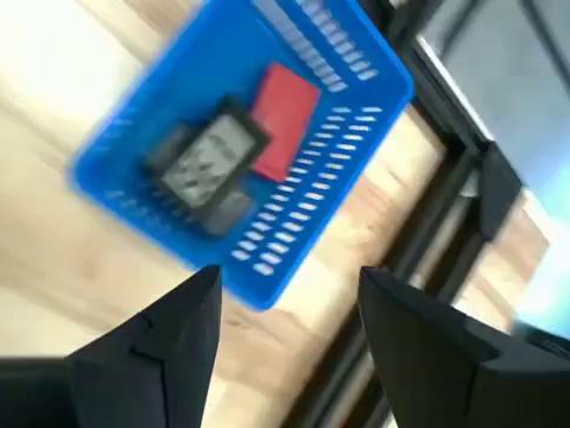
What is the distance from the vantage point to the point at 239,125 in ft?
0.653

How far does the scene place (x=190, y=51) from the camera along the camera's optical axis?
0.211m

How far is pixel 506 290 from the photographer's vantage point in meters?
0.385

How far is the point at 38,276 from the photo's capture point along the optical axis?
0.187m

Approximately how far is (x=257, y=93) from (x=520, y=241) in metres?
0.302

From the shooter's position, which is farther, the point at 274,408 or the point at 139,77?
the point at 274,408

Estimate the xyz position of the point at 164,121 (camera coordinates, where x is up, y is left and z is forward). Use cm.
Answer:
(5.1, 6.6, 20.8)

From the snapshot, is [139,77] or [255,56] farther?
[255,56]

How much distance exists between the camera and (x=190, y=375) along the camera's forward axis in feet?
0.239

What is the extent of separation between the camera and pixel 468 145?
0.309 meters

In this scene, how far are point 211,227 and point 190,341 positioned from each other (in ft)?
0.453

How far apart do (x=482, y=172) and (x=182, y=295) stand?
300mm

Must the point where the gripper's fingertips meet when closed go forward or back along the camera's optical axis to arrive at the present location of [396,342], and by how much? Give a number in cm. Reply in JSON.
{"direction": "back", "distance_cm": 2.4}

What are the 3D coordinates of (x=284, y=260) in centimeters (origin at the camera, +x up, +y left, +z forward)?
(-2.5, 0.1, 20.3)

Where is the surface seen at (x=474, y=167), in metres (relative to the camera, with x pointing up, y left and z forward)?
(0.037, -0.149, 0.317)

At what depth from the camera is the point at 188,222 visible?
0.674 feet

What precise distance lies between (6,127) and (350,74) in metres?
0.187

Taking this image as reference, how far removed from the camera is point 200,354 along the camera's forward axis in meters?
0.079

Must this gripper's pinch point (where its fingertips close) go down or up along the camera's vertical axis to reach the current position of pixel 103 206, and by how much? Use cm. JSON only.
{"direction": "up", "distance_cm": 2.2}

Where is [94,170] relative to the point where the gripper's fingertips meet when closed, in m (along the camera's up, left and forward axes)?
(0.038, 0.083, 0.049)

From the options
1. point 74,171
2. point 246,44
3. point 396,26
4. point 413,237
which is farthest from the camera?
point 413,237

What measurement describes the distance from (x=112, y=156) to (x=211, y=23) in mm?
93

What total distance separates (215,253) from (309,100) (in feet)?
0.356

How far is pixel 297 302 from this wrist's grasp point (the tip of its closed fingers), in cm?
16.7

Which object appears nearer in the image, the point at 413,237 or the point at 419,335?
the point at 419,335

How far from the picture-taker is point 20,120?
17.5cm

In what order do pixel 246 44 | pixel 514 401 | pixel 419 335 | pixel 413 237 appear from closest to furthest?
pixel 514 401 → pixel 419 335 → pixel 246 44 → pixel 413 237
